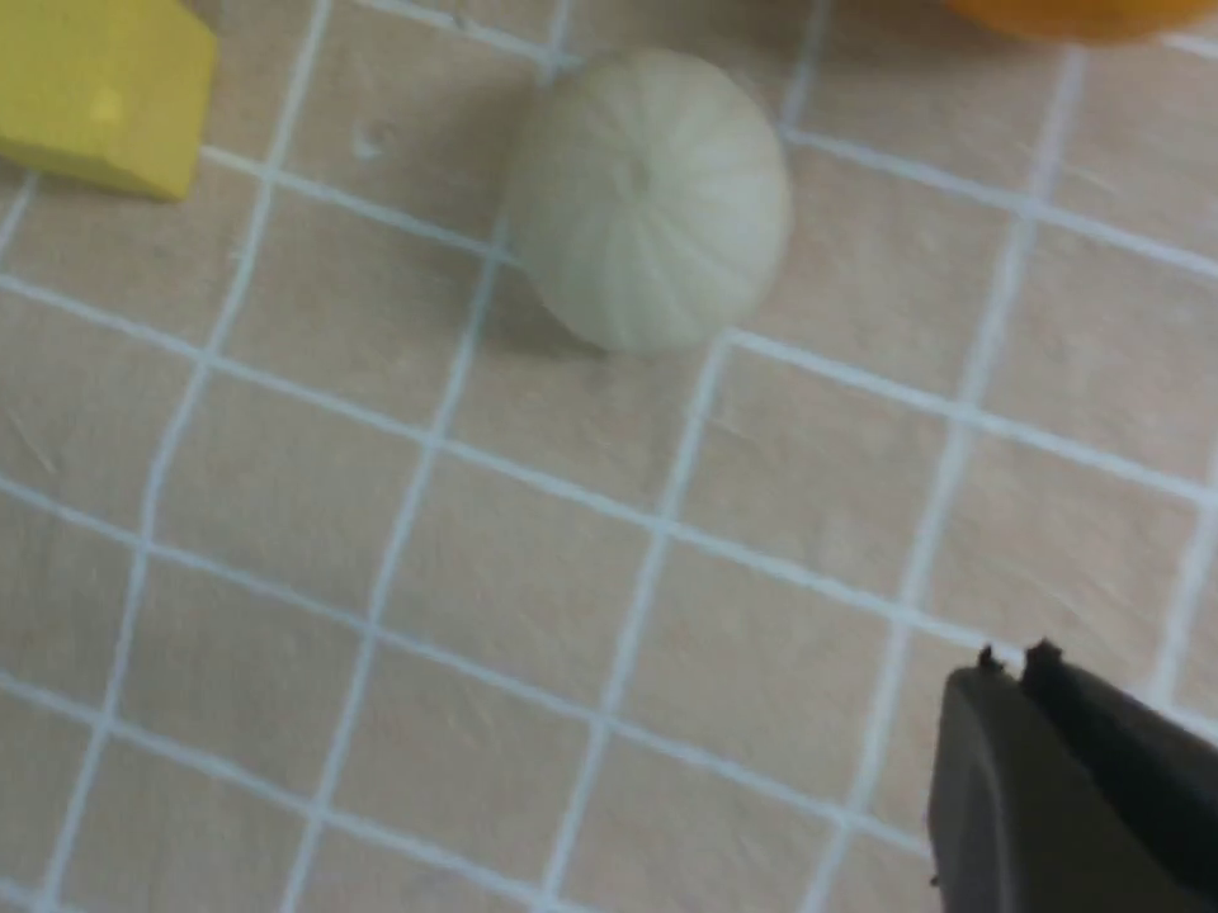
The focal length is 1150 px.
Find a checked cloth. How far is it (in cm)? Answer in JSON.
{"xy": [293, 506], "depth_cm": 22.5}
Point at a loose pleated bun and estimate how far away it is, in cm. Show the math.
Location: (648, 198)
Opposite edges: (556, 79), (737, 322)
Size in pixels = √((737 − 556)² + (322 − 79)²) = 303 px
Actual size ≈ 5.1 cm
Depth = focal length × actual size / size in pixels = 1150 × 5.1 / 303 = 19.4 cm
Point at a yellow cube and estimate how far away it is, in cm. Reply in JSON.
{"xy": [84, 97], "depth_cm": 20.1}
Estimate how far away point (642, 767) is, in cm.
21.8
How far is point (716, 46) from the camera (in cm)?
21.9
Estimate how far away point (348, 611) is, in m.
0.22
